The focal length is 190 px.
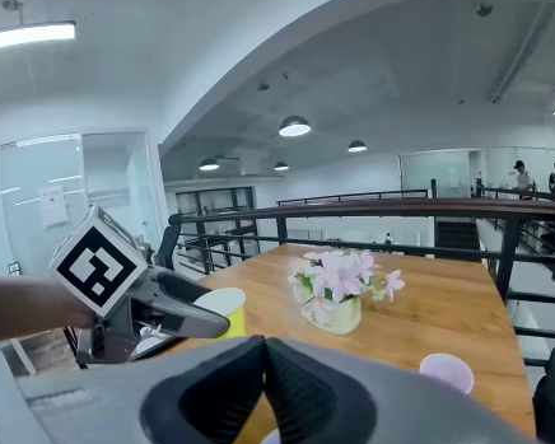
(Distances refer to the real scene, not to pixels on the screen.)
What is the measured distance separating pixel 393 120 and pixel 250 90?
3.77m

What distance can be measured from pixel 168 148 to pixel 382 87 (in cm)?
437.1

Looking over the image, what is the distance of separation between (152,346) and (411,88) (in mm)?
5542

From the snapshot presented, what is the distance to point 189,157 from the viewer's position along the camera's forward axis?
16.112ft

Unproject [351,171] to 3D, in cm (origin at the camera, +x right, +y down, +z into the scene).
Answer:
(234.9, -162.4, 590.3)

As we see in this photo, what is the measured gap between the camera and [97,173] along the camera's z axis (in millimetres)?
2603

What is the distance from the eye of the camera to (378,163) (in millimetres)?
5424

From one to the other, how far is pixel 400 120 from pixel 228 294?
601.3 centimetres

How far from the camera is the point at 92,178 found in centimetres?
255.8

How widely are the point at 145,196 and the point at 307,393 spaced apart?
11.381 ft

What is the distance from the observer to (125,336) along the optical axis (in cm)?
13.2

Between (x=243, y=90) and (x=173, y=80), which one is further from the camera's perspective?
(x=243, y=90)

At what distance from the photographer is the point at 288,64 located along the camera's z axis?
2740 millimetres

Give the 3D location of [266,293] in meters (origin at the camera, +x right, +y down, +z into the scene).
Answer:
(-0.033, 0.232, 0.597)

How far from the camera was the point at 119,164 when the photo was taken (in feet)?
9.35

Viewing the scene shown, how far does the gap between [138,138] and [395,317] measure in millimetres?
3460

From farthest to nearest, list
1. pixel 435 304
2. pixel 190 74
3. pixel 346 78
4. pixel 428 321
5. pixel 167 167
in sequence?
1. pixel 167 167
2. pixel 346 78
3. pixel 190 74
4. pixel 435 304
5. pixel 428 321

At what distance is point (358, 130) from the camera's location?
17.225 feet

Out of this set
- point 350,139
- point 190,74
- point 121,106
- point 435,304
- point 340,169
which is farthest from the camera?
point 340,169

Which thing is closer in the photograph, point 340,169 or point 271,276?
point 271,276

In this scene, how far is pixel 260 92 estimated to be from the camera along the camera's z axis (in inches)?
134.88

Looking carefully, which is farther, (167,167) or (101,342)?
(167,167)

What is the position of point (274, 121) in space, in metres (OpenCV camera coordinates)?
(-0.054, -2.575, 4.697)
